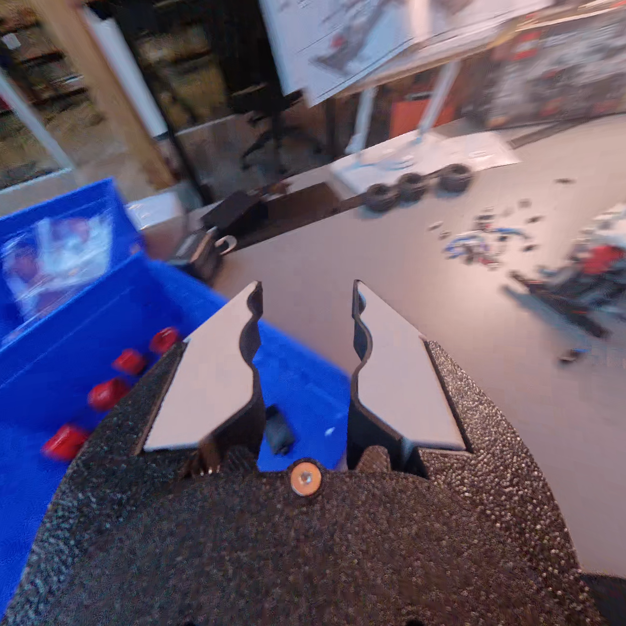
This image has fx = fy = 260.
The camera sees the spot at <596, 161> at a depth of 16.3 inches.
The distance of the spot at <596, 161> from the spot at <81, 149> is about 192.0 inches.
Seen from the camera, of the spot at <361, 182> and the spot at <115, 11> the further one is the spot at <115, 11>.
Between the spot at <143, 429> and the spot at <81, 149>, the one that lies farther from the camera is the spot at <81, 149>.
